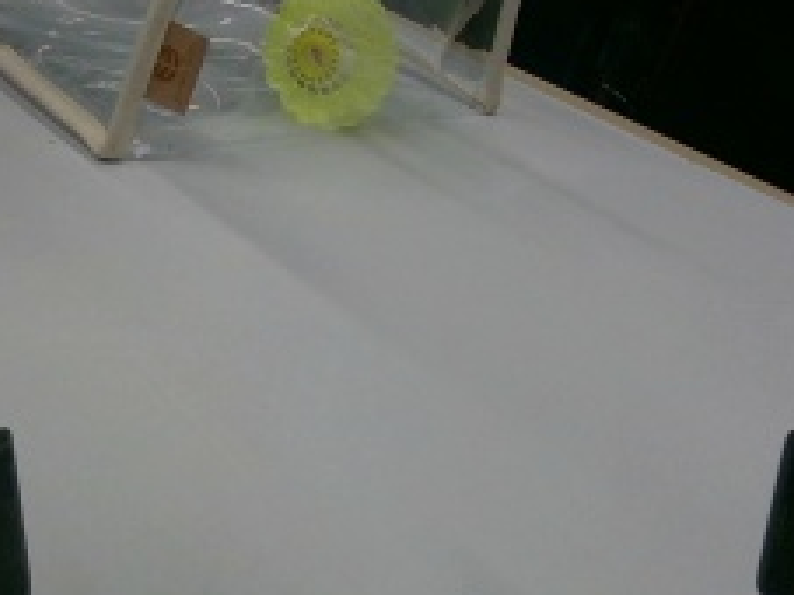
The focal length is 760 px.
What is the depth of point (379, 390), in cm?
22.4
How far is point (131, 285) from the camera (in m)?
0.243
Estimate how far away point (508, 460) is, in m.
0.211
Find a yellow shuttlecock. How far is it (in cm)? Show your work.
Pixel: (330, 33)
Endpoints: (267, 59), (397, 59)
Apparent span = 397 - 267 = 130 px
Physical span ≈ 6.3 cm
Distance = focal length · physical span / apparent span = 760 · 6.3 / 130 = 36.8 cm
